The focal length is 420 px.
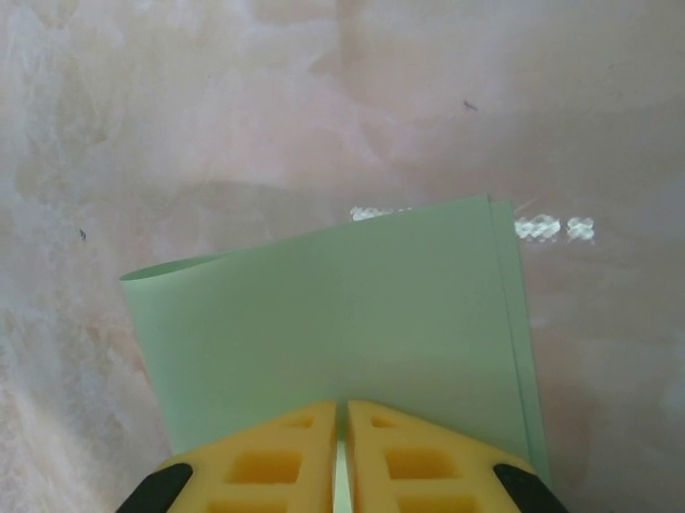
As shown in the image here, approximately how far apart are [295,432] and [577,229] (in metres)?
0.057

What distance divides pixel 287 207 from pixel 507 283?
50mm

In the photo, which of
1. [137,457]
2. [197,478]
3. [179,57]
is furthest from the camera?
[137,457]

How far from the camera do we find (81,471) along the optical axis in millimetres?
190

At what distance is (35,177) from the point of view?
6.73 inches

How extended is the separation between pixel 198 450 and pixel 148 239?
81mm

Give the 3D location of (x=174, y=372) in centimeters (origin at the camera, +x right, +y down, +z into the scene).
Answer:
(-4.8, 3.2, 11.9)

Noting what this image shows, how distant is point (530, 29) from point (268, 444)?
3.04 inches

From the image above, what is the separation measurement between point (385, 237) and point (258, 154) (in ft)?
0.130

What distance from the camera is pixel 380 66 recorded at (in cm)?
7.7

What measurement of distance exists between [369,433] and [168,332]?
70 mm

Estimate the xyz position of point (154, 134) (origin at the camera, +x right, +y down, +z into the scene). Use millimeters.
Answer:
(-54, -36, 120)

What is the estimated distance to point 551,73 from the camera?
0.202 ft

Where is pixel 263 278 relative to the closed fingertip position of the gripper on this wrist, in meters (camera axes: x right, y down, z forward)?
(-0.018, -0.031, 0.001)

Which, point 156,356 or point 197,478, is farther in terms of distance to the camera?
point 156,356

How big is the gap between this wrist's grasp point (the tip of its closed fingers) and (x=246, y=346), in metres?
0.029

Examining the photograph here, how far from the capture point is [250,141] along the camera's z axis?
0.098m

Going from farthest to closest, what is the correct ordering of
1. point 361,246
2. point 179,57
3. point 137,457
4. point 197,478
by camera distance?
point 137,457
point 179,57
point 361,246
point 197,478

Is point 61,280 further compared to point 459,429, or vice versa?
point 61,280

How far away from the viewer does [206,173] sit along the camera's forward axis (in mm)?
109

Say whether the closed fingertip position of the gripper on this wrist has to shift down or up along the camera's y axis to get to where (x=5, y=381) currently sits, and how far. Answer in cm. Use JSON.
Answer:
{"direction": "down", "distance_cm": 3.2}

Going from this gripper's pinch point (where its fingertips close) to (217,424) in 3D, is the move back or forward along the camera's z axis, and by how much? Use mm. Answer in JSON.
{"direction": "forward", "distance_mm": 20}

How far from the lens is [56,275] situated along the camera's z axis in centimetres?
17.4

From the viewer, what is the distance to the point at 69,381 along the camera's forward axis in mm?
183

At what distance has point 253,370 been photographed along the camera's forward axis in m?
0.101

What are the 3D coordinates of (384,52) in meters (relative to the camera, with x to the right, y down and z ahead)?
(0.008, -0.038, 0.076)

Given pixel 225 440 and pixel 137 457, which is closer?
pixel 225 440
